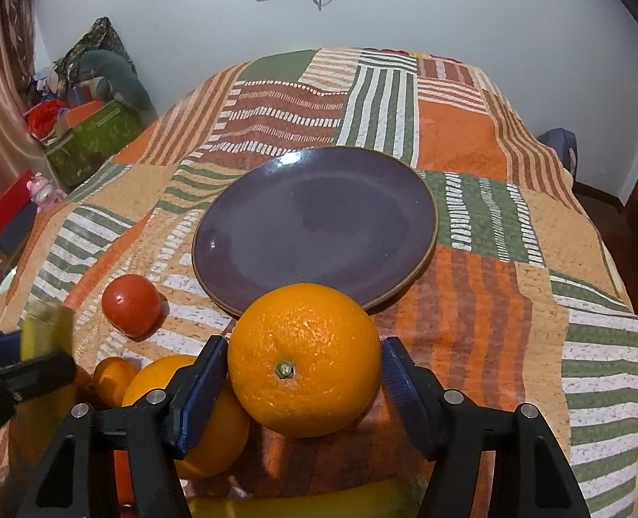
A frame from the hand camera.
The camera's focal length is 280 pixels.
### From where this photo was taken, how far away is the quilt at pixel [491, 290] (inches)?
6.1 inches

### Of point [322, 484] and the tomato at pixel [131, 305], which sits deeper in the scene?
the tomato at pixel [131, 305]

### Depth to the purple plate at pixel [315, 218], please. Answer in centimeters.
22.2 centimeters

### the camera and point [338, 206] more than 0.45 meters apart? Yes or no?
no

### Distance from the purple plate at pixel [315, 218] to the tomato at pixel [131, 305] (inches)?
6.0 inches

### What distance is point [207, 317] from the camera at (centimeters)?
16.9 centimeters

